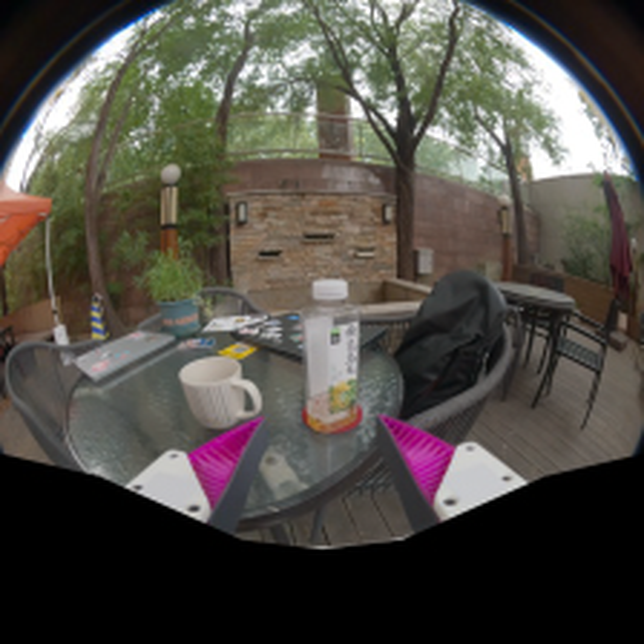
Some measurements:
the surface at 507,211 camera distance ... 3.08 meters
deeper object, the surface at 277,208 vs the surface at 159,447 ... the surface at 277,208
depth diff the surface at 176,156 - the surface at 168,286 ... 1.55 meters
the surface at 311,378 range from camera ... 0.26 meters
